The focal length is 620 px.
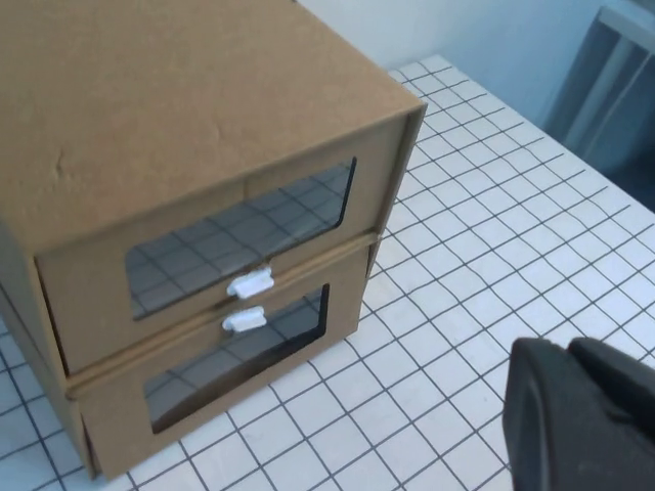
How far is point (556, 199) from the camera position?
82.3 cm

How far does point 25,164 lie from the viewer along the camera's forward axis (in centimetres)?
33.6

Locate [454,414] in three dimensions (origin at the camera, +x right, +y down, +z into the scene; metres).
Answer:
(0.120, 0.157, 0.600)

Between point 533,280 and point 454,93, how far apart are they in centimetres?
36.1

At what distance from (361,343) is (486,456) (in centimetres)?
15.9

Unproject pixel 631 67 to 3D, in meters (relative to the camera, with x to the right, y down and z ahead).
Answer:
(0.646, -0.395, 1.341)

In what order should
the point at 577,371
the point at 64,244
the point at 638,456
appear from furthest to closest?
the point at 64,244 → the point at 577,371 → the point at 638,456

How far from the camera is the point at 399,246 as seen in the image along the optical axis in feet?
2.410

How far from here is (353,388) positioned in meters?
0.605

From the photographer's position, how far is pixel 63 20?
0.422 meters

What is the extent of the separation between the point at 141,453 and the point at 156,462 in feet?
0.078

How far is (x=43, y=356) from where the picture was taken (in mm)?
420

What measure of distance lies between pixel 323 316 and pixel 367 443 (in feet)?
0.399

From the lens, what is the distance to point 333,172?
1.419 feet

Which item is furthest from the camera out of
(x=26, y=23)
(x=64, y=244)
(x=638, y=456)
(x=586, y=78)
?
(x=586, y=78)

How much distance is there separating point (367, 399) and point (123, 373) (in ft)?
0.843

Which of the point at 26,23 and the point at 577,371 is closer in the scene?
the point at 577,371

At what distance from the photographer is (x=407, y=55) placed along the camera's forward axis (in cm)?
99.0

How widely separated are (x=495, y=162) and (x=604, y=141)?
0.799 meters

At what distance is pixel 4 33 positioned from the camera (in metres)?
0.409

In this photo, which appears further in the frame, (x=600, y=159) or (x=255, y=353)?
(x=600, y=159)

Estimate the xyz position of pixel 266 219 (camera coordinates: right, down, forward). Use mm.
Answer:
(-44, -22, 431)

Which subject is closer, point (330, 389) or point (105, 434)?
point (105, 434)
